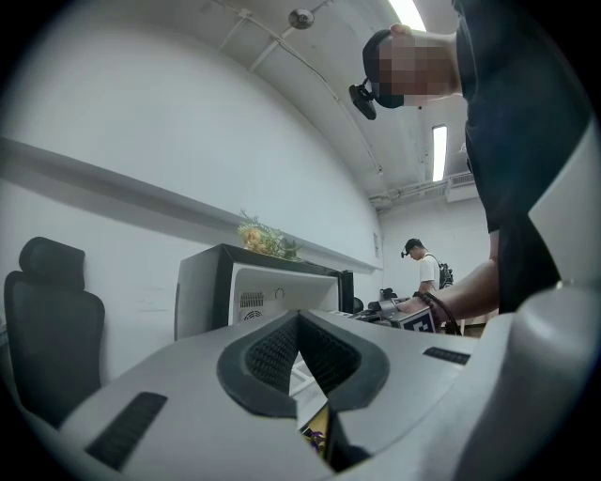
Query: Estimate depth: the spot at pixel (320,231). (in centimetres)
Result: about 126.4 cm
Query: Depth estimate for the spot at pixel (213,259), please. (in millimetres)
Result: about 179 mm
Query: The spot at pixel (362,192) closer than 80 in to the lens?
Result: no
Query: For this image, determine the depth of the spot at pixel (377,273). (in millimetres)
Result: about 2675 mm
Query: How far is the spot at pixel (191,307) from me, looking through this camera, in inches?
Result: about 8.3 in
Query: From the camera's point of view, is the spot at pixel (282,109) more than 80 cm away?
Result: yes
